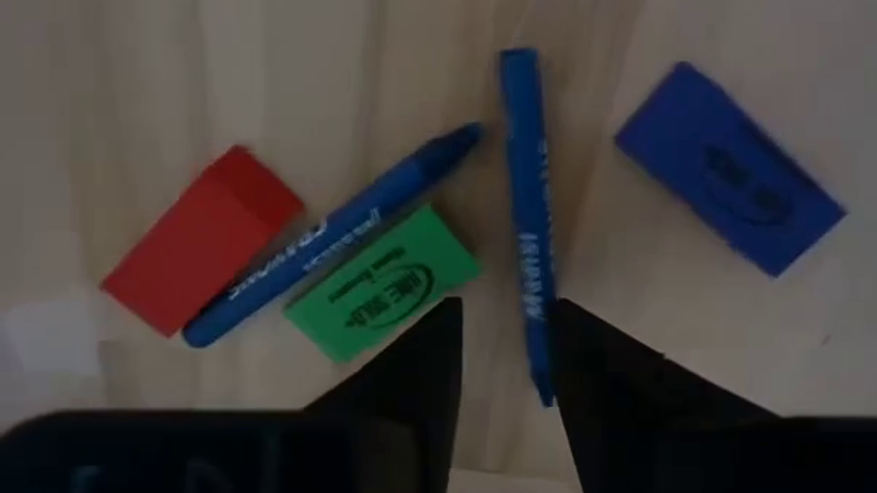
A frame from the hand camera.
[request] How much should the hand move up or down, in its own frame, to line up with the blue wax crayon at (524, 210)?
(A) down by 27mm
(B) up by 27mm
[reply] B
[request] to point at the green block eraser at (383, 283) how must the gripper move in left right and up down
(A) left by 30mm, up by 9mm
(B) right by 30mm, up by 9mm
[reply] A
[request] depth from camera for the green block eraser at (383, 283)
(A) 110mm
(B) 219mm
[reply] A
